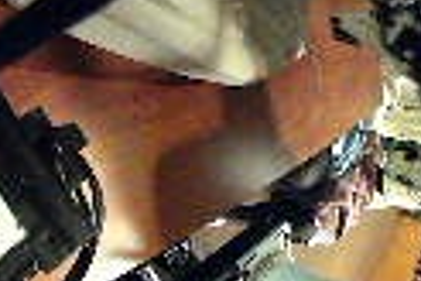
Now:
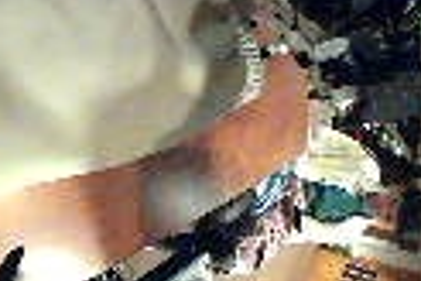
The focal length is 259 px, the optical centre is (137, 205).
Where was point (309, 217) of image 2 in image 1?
[391, 179]
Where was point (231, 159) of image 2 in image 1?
[306, 111]
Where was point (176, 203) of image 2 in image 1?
[249, 165]
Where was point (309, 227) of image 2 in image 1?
[391, 191]
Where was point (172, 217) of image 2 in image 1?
[247, 181]
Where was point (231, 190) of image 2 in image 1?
[309, 147]
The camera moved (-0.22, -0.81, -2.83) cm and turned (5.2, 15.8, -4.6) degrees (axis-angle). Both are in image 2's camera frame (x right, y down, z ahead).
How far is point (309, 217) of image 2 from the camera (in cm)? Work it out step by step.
In image 1: (391, 179)
Lens distortion: too large to triangulate
Estimated depth ≈ 104.4 cm
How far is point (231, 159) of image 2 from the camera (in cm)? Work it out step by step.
In image 1: (306, 111)
Lens distortion: too large to triangulate
Estimated depth ≈ 35.6 cm
